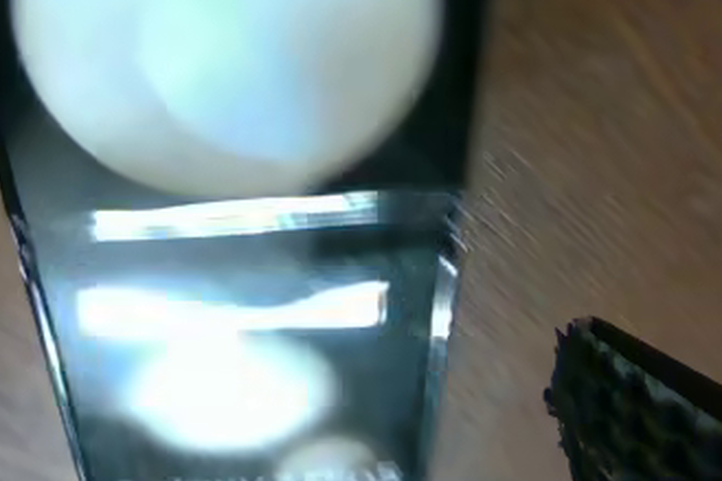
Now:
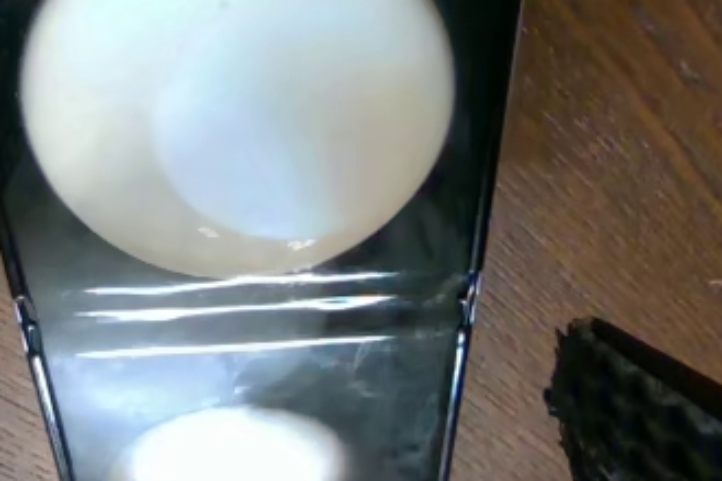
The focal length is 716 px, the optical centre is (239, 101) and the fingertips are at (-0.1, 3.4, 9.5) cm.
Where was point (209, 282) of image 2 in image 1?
[201, 203]
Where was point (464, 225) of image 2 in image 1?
[446, 144]
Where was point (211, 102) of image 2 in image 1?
[198, 19]
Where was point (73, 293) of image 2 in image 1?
[68, 214]
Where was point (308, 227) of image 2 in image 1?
[297, 148]
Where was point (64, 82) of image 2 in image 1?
out of view
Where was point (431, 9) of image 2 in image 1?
out of view
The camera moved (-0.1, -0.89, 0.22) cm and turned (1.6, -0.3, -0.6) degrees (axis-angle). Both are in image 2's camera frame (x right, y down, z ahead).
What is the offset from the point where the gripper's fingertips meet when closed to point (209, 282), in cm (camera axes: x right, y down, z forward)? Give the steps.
Same point in image 1: (201, 203)
Lens distortion: small
Corrected for the turn = (201, 203) rotated by (-1.6, 0.3, 0.6) degrees = (203, 223)
Disparity in y = 223 − 282 = -59 px
Pixels from centre = 223 − 101 = 122 px
Depth = (focal length × move down − pixels from centre × move ahead) / disparity = (716 × (-0.89) − 122 × 0.22) / (-59) = (-637.24 − 26.84) / (-59) = -664.08 / (-59) = 11.3 cm
Right of the camera = (x − centre x) × depth / focal length = (209 − 239) × 11.3 / 716 = -0.5 cm
Down from the camera = (y − centre y) × depth / focal length = (282 − 101) × 11.3 / 716 = 2.9 cm
Offset = (right, down, depth) − fingertips = (-0.5, 2.9, 11.3) − (-0.1, 3.4, 9.5) = (-0.4, -0.5, 1.8) cm
If I closed now, would that point be between the fingertips? no
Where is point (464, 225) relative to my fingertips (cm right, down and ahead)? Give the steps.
Same point in image 1: (446, 144)
Lens distortion: small
Corrected for the turn = (446, 144) rotated by (-1.6, 0.3, 0.6) degrees = (450, 166)
Disparity in y = 166 − 225 = -59 px
Pixels from centre = 166 − 101 = 65 px
Depth = (focal length × move down − pixels from centre × move ahead) / disparity = (716 × (-0.89) − 65 × 0.22) / (-59) = (-637.24 − 14.3) / (-59) = -651.54 / (-59) = 11.0 cm
Right of the camera = (x − centre x) × depth / focal length = (464 − 239) × 11.0 / 716 = 3.5 cm
Down from the camera = (y − centre y) × depth / focal length = (225 − 101) × 11.0 / 716 = 1.9 cm
Offset = (right, down, depth) − fingertips = (3.5, 1.9, 11.0) − (-0.1, 3.4, 9.5) = (3.6, -1.5, 1.5) cm
If I closed now, would that point be between the fingertips? no
